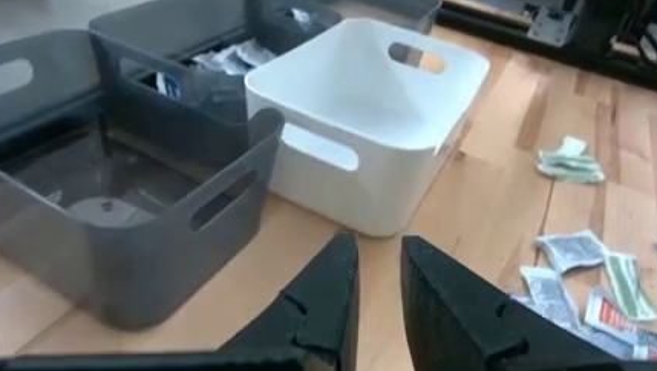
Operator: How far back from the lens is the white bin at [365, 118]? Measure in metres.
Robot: approximately 0.488 m
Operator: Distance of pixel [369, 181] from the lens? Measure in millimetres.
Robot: approximately 324 mm
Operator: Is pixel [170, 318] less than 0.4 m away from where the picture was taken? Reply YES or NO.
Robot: YES
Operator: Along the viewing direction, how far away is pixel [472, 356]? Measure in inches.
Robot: approximately 2.6 in
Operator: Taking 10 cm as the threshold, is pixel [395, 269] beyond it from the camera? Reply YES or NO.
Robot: YES
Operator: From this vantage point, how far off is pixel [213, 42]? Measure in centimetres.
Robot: approximately 52.0 cm
